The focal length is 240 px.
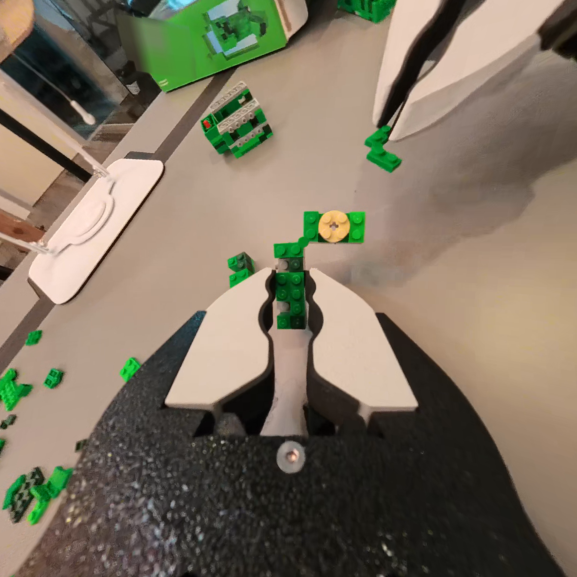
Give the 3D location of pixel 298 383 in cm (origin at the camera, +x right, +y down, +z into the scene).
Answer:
(0.6, 5.9, 14.9)

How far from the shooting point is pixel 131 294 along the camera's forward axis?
25.0 centimetres

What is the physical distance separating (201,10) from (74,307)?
413mm

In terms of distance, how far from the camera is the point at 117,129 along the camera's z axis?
2636 millimetres

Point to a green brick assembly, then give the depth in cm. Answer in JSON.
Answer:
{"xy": [291, 299], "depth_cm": 13.2}

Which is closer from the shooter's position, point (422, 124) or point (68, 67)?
point (422, 124)

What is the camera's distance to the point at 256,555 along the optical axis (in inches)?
1.50

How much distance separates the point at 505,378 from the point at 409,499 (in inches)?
4.14

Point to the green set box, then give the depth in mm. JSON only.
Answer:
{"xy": [218, 40], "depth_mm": 345}

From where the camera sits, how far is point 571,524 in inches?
3.53

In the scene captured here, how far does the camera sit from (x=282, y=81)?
0.988 ft

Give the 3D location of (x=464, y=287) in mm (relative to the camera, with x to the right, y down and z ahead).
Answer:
(98, -1, 135)

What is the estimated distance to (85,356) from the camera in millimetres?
237

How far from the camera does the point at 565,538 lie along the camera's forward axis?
89 millimetres

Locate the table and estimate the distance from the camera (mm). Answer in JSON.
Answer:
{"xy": [468, 312], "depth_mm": 129}

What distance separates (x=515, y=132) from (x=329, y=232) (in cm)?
15.0

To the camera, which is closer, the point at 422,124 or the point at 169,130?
the point at 422,124

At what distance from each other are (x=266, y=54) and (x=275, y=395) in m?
0.451

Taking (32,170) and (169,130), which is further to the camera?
(32,170)

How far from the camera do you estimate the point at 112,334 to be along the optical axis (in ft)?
0.774
